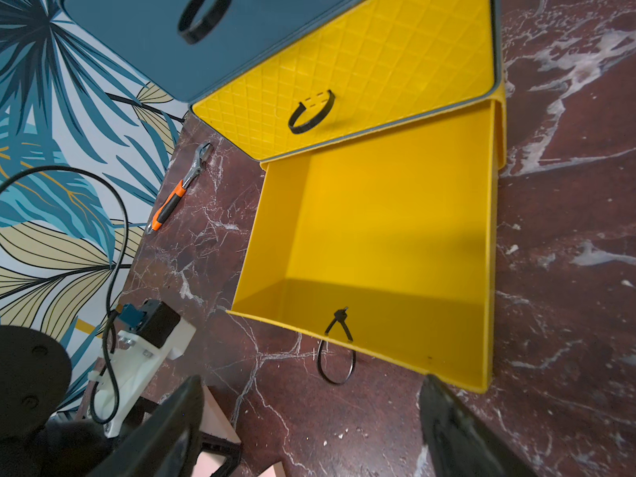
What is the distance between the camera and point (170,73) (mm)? 165 millimetres
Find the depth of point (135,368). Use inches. 8.3 inches
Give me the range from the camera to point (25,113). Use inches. 18.0 inches
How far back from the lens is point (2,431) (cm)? 11.5 centimetres
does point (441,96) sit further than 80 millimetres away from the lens yes
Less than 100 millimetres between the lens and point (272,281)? no
